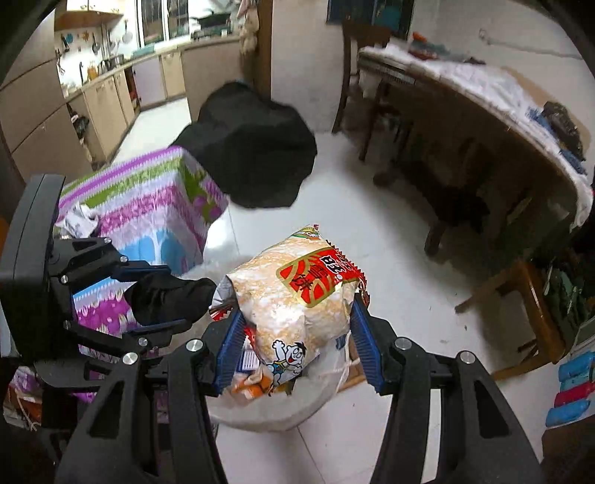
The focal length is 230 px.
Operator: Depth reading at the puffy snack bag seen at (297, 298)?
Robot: Looks like 11 centimeters.
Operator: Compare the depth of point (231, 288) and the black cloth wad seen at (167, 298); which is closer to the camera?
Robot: The nearer one is point (231, 288).
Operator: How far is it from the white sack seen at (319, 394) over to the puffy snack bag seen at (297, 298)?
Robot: roughly 18 centimeters
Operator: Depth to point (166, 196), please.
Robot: I'd estimate 37 centimeters.
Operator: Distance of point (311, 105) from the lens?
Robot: Maybe 139 centimeters.
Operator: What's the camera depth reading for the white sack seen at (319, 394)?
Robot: 21 centimeters.
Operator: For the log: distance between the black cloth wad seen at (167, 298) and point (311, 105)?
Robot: Roughly 162 centimeters in a straight line.
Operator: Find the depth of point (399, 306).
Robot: 79 centimeters from the camera.
